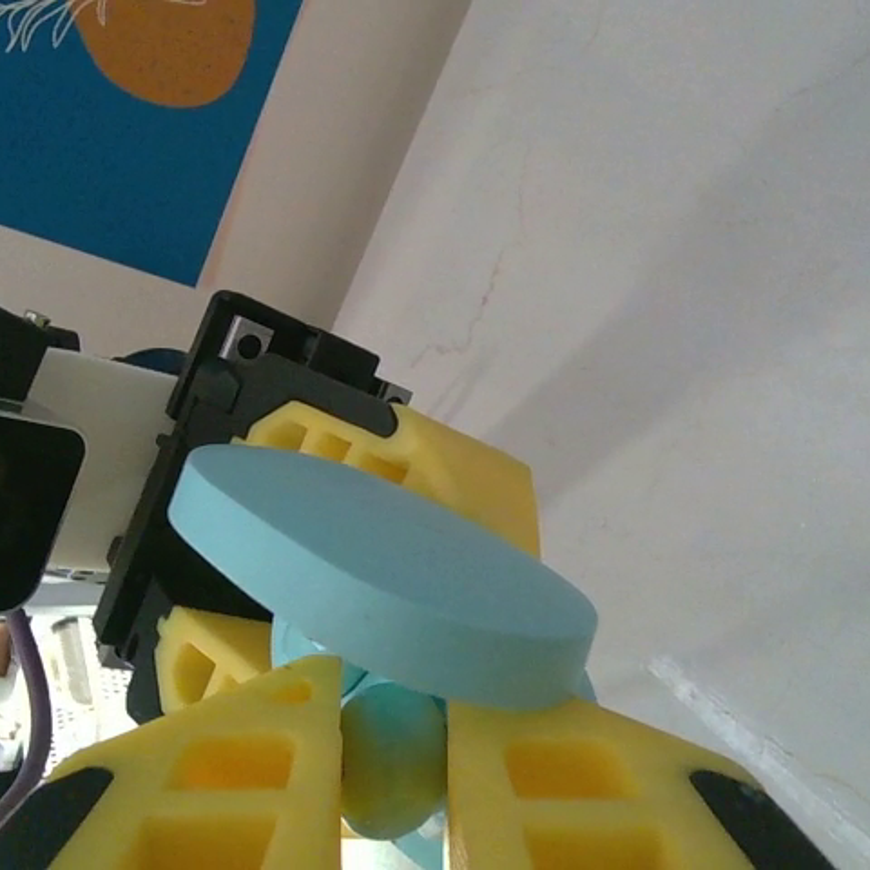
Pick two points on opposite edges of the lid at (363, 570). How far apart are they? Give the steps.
Actual size ~ 5.3 cm
Endpoints: (178, 484), (582, 672)
Apparent size = sqrt((582 - 178)**2 + (672 - 484)**2) = 446 px
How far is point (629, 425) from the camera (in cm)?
44.0
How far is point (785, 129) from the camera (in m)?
0.396
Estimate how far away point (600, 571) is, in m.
0.437
